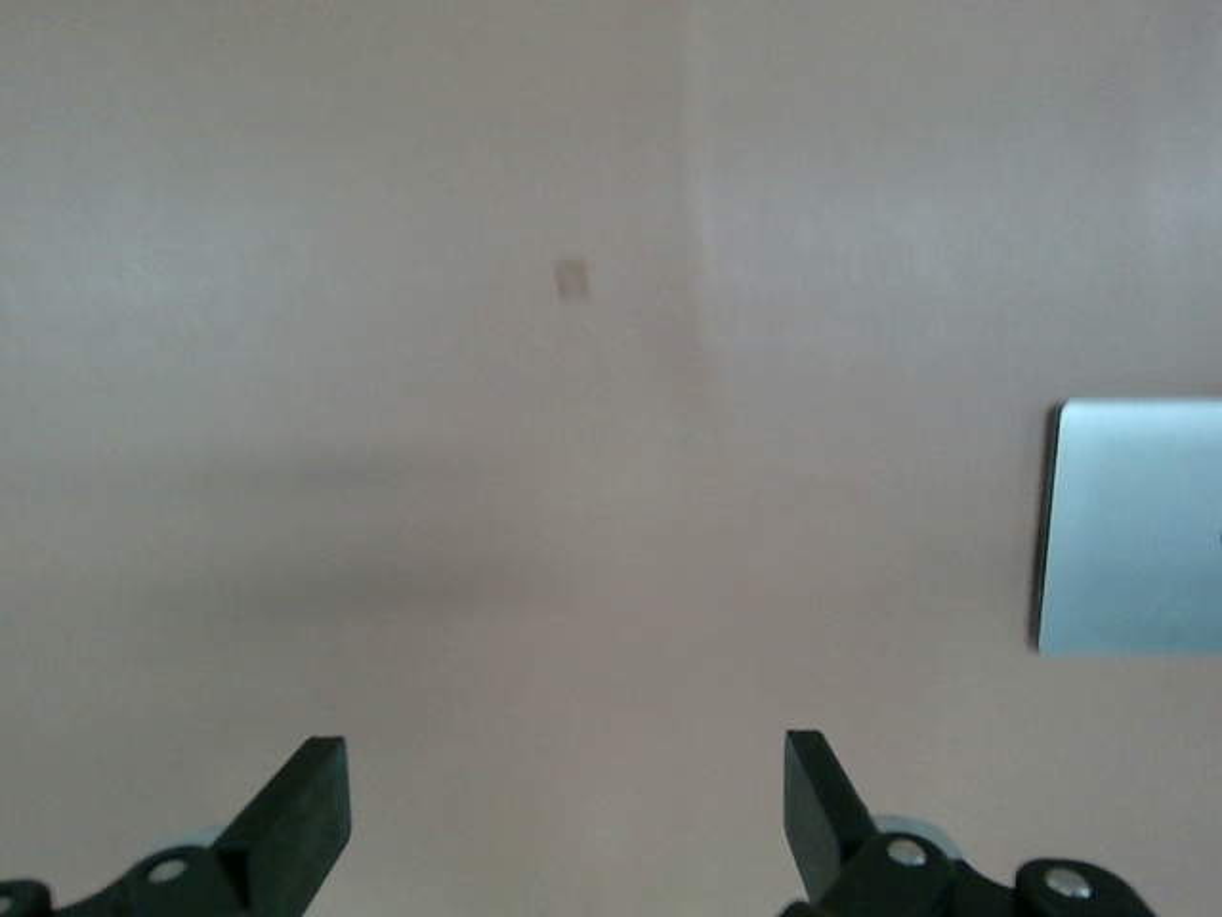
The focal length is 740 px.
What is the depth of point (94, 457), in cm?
58.8
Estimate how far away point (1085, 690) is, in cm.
62.9
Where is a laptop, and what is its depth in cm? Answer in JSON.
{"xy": [1131, 558], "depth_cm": 60.2}
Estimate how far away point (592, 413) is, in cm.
58.3
